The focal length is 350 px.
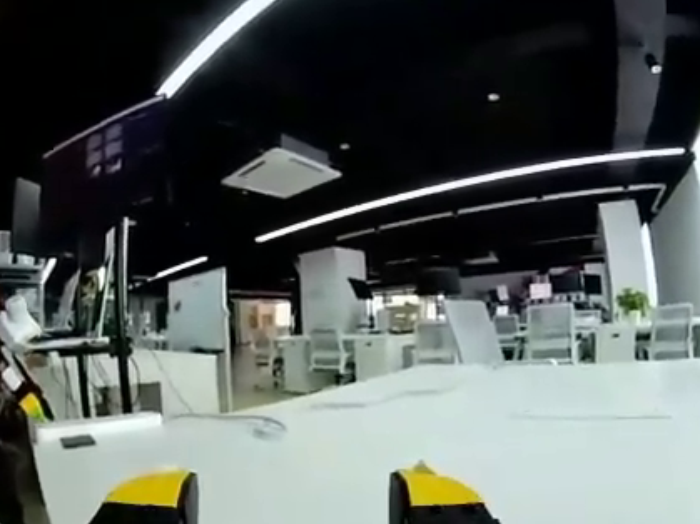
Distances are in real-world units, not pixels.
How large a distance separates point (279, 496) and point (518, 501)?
0.714ft

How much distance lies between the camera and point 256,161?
3251mm

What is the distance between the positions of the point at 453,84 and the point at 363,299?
3.13 metres

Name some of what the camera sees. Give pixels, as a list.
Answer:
- white table (628,478)

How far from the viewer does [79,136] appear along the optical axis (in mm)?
899

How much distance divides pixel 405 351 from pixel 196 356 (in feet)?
8.65

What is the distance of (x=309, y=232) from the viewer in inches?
200.91

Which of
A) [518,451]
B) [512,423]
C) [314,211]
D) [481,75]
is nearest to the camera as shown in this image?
[518,451]

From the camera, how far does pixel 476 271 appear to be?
5363 millimetres

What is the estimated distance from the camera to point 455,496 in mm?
78

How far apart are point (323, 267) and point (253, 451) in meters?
4.74

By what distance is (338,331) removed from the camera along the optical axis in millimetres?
4045

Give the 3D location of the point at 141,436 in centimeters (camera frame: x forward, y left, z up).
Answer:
(40.5, 30.4, -25.3)

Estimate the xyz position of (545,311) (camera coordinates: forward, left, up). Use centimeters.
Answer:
(277.6, -175.7, -36.3)

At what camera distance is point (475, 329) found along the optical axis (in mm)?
1568

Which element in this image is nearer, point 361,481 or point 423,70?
point 361,481

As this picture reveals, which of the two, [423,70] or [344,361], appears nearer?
[423,70]

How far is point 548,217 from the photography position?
500.3cm
